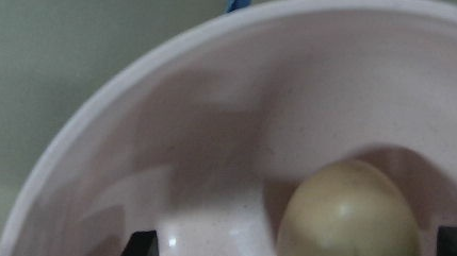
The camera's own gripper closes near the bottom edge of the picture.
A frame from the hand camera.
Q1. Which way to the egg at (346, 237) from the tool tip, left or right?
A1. right

